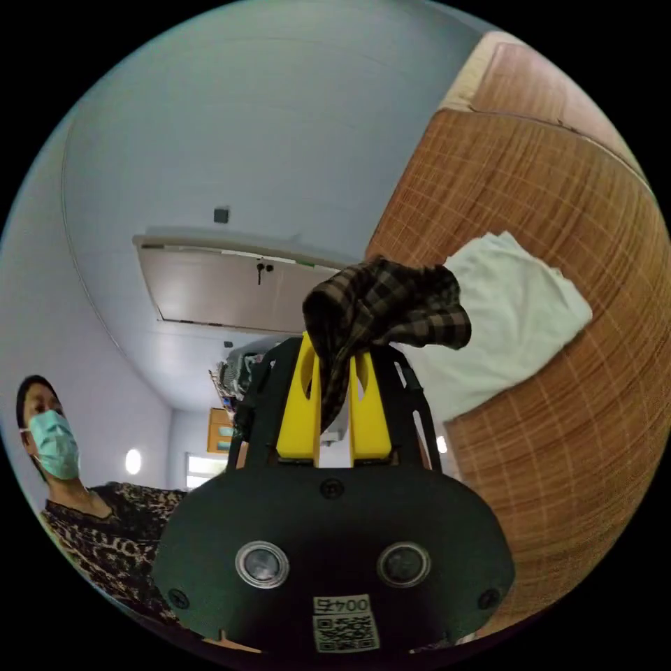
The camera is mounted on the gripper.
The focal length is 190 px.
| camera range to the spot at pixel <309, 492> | 1.7 inches |
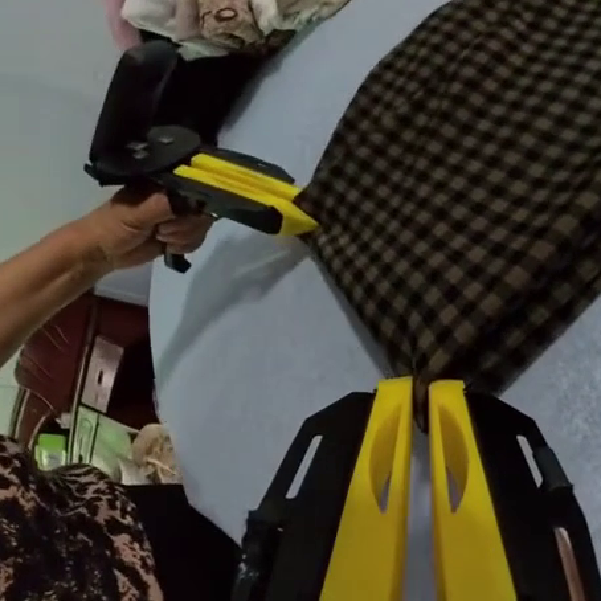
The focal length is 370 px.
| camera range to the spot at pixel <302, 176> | 15.6 inches |
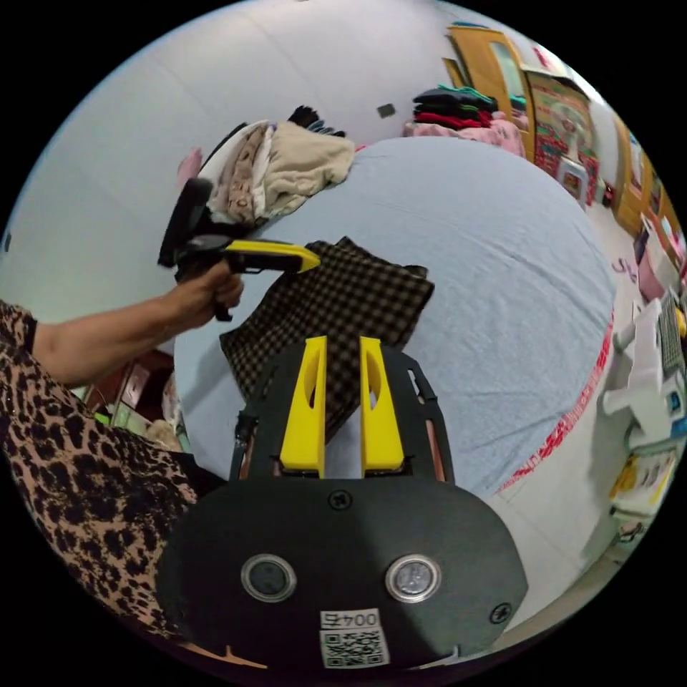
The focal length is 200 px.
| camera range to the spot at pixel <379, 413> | 3.0 inches |
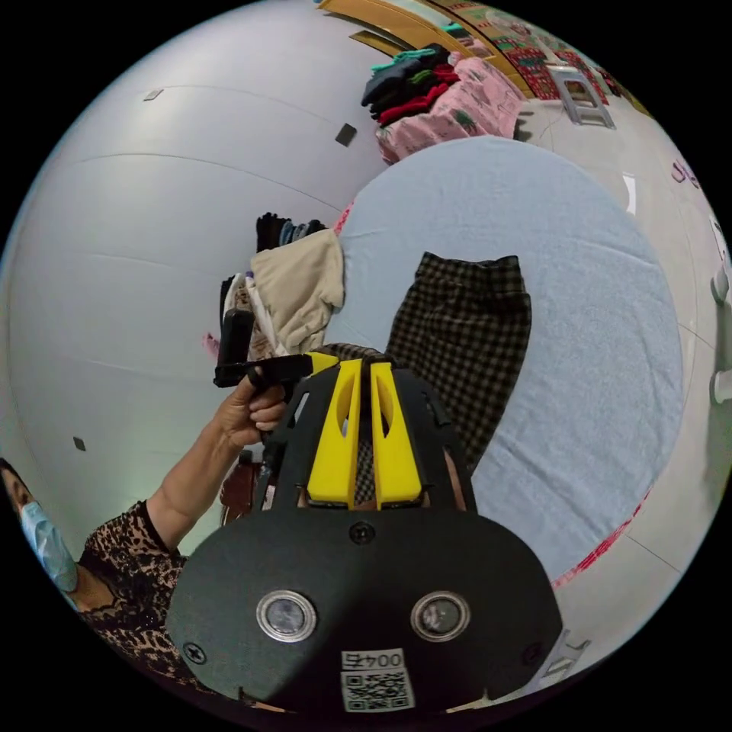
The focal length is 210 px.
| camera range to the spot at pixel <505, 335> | 9.2 inches |
